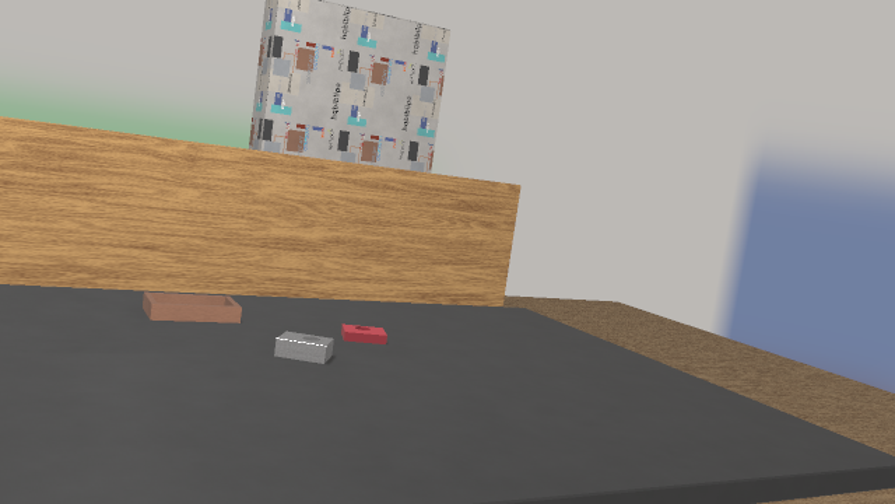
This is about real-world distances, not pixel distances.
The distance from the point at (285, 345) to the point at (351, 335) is 6.5 inches.
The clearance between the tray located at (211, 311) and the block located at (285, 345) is 5.8 inches.
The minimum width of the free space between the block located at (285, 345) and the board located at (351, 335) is 3.9 inches.
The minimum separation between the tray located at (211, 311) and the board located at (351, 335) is 6.1 inches.
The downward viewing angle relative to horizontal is 6 degrees.
